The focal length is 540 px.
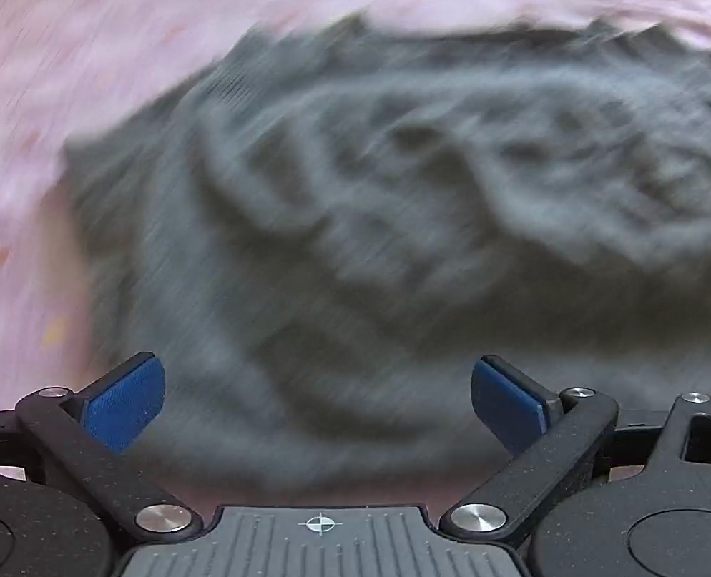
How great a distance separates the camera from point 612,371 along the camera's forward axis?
0.634 feet

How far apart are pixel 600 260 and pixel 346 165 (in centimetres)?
11.7

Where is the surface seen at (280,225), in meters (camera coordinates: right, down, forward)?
(-0.031, -0.026, 0.218)

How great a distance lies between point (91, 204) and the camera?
221mm

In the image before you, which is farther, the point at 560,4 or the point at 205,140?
the point at 560,4

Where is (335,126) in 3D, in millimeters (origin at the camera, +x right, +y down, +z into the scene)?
(-9, -74, 237)

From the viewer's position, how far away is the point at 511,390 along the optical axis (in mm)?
115

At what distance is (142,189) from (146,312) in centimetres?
5.6

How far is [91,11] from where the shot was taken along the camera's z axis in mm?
335

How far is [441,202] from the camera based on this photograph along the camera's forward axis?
0.715 ft

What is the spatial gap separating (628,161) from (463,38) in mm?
123

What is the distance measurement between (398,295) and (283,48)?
171 millimetres

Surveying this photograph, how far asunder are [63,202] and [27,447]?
0.653 feet

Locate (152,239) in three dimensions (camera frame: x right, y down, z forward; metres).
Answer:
(-0.082, -0.019, 0.206)

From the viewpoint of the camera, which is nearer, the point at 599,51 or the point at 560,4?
the point at 599,51

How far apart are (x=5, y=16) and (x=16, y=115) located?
17.0 centimetres

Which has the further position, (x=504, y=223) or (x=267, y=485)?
(x=504, y=223)

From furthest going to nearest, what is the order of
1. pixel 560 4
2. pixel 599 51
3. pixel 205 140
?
pixel 560 4 → pixel 599 51 → pixel 205 140

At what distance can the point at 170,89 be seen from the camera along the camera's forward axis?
27.2 cm

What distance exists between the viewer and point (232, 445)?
0.184 m

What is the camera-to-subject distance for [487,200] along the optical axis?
0.219 m

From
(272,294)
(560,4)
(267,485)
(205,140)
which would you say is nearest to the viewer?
(267,485)

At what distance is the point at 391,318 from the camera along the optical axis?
203mm
